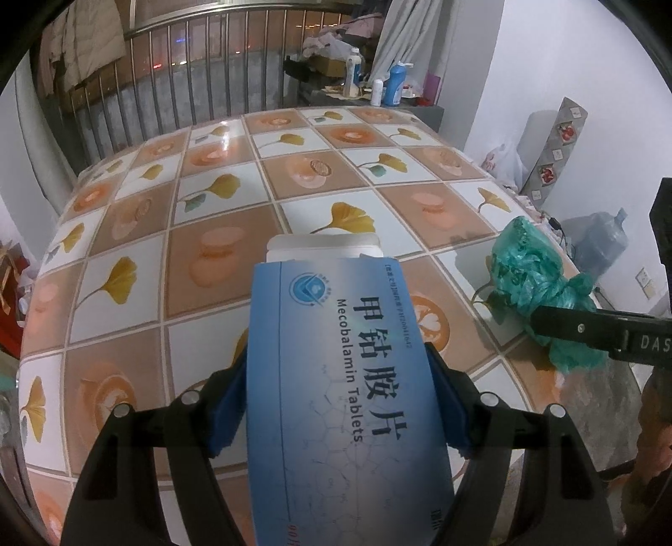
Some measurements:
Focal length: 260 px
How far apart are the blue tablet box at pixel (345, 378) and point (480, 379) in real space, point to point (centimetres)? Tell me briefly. Somewhere around 10.3 centimeters.
